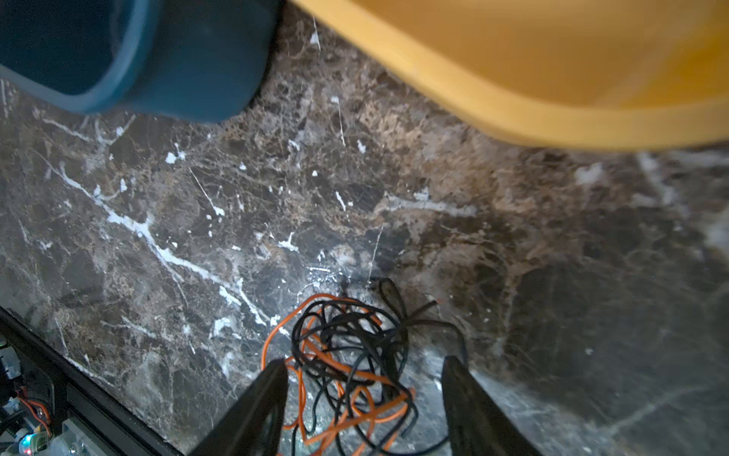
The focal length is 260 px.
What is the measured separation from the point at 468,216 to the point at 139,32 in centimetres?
13.1

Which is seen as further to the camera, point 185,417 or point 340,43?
point 185,417

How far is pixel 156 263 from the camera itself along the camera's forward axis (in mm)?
195

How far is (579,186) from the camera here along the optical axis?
95 millimetres

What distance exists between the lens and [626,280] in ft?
0.303

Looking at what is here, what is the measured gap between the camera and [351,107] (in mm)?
125

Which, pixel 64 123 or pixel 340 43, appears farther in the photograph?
pixel 64 123

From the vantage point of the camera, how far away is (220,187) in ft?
0.534

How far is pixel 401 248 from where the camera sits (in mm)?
123

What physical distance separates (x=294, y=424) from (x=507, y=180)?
0.173 meters

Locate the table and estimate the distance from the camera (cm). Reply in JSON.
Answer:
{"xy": [177, 220], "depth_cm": 18.1}

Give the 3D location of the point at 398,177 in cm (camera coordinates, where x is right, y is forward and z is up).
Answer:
(1.6, 12.0, 2.1)

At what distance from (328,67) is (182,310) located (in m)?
0.187

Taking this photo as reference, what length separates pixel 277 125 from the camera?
0.468 feet

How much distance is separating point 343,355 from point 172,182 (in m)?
0.161

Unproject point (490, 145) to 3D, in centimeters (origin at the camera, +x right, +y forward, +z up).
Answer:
(5.2, 10.5, 3.1)

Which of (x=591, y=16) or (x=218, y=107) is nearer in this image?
(x=591, y=16)

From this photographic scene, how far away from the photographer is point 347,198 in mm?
131
